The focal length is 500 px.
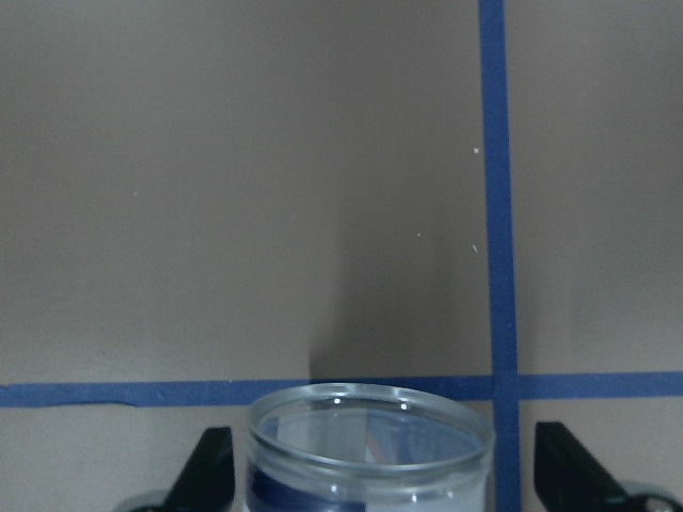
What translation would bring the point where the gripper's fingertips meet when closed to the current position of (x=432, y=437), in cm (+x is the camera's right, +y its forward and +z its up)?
(2.2, 3.0, -1.1)

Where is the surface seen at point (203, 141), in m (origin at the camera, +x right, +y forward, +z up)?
(-0.055, 0.195, 0.046)

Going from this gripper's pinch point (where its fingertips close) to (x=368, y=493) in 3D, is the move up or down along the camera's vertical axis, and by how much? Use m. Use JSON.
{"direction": "down", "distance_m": 0.023}

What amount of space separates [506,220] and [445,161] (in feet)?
0.107

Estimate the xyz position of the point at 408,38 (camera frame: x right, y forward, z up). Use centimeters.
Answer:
(2.6, 19.4, 8.6)

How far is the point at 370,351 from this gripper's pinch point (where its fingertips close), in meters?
0.039

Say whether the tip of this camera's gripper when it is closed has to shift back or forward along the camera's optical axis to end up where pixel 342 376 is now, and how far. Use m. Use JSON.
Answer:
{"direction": "forward", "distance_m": 0.033}

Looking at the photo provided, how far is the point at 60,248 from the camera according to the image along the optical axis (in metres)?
0.196

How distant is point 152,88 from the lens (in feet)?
0.642

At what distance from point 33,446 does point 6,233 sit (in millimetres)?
85

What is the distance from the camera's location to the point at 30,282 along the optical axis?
0.643ft

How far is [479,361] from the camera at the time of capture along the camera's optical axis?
7.55 inches

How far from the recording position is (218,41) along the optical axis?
0.195m

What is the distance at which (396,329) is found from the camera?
0.193m

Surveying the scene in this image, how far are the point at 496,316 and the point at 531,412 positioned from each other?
0.040 meters

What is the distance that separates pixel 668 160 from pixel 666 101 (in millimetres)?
23

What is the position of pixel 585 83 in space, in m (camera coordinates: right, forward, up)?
(0.094, 0.192, 0.068)

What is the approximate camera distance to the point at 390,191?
7.61 inches

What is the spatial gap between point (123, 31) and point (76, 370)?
136mm

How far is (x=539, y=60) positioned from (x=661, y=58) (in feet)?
0.156

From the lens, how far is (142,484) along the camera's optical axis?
0.195m

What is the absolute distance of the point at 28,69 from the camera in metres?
0.197
